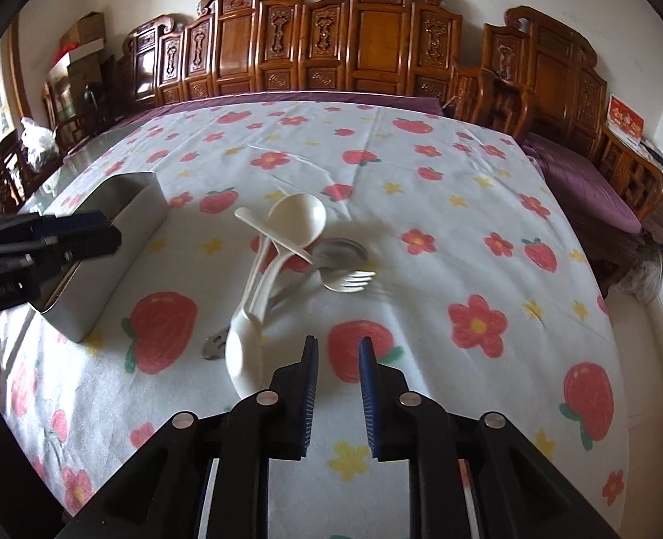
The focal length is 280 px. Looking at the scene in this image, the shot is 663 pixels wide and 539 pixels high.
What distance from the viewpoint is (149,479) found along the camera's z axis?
0.043 metres

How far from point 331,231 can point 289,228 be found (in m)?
0.042

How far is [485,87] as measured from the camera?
488 mm

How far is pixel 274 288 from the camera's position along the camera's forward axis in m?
0.221

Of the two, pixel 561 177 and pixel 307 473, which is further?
pixel 561 177

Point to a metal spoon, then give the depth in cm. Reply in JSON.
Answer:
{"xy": [344, 251], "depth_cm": 24.3}

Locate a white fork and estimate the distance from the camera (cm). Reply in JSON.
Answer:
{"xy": [349, 280], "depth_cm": 22.1}

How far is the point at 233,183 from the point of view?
1.080 ft

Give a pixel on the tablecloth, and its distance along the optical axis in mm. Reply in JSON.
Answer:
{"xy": [430, 191], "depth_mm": 313}

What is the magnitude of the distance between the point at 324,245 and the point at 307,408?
179 mm

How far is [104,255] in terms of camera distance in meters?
0.125

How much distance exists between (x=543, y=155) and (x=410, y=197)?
74.1 centimetres

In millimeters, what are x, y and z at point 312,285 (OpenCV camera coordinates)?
(-15, 13, 223)

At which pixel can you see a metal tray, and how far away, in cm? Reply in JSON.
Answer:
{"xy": [129, 227], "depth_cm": 22.9}

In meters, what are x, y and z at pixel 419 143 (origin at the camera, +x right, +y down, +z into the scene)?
(0.144, -0.209, 0.407)

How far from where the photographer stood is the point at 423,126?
1.529 feet

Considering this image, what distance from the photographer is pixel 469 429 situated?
6.6 centimetres

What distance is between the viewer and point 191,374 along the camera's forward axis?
17.2cm

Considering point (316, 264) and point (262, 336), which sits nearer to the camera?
point (262, 336)

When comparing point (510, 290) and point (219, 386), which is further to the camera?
point (510, 290)

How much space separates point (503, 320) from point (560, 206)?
0.672 meters
